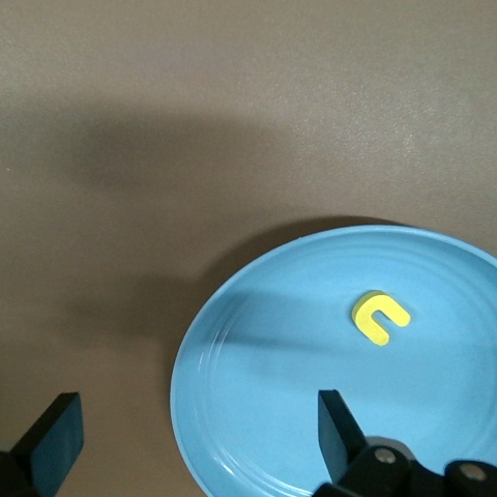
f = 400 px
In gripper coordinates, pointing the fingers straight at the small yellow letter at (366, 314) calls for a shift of 8.2cm right and 2.3cm up.
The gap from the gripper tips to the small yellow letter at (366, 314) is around 9.4cm.
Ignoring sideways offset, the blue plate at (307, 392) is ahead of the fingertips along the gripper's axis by 5.8cm.
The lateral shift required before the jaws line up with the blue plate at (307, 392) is 5.6cm right.
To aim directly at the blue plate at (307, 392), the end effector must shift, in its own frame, down.
